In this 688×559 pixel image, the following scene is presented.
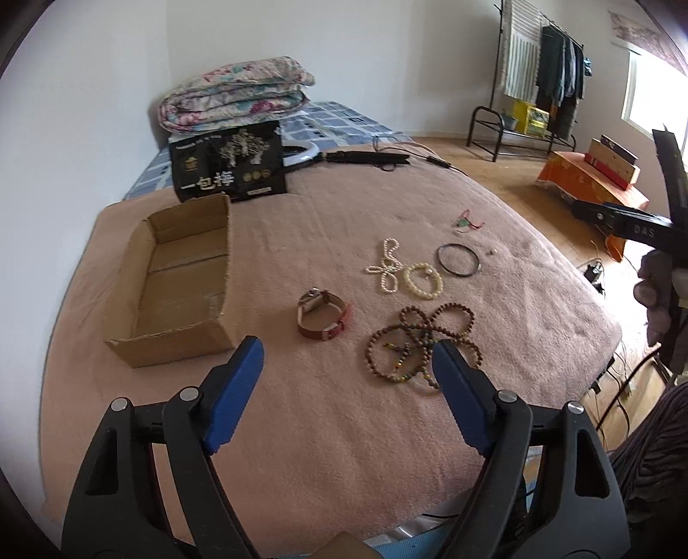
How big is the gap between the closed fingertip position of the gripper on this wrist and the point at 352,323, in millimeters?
180

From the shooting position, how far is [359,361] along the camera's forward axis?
0.273 metres

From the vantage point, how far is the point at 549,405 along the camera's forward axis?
214mm

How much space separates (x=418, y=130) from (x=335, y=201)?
1.844 m

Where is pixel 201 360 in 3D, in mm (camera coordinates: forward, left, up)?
(265, 168, -105)

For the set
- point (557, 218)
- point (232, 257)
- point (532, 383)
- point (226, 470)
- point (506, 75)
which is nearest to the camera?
point (226, 470)

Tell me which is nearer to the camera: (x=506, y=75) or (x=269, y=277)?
(x=269, y=277)

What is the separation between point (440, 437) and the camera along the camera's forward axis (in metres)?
0.210

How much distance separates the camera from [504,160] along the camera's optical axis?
1701mm

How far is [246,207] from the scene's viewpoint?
0.489 meters

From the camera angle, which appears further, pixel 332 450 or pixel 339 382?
pixel 339 382

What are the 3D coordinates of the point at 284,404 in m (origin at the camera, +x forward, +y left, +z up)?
(0.237, 0.060, -0.133)

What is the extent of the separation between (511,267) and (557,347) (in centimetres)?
15.6

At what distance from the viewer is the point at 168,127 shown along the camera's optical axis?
2.895 feet

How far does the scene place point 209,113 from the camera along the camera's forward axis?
3.073 ft

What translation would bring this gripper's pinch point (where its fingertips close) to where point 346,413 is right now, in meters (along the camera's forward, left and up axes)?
(0.103, -0.002, -0.104)

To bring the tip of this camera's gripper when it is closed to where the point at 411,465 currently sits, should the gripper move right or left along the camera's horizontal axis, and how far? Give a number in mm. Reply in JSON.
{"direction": "right", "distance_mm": 62}

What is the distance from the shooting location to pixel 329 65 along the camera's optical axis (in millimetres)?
1354

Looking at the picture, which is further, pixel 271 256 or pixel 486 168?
pixel 486 168

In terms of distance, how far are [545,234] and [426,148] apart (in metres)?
0.782

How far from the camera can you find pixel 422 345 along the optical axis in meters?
0.286

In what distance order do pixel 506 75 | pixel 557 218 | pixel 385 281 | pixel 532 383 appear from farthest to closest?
1. pixel 506 75
2. pixel 557 218
3. pixel 385 281
4. pixel 532 383

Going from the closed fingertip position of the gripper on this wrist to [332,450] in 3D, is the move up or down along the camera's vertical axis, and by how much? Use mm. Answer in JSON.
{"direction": "down", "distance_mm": 132}

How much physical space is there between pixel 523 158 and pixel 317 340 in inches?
98.85

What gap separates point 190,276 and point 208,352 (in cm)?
13.9

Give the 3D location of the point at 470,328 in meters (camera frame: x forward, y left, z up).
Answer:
(0.296, -0.155, -0.071)

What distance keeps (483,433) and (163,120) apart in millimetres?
1362
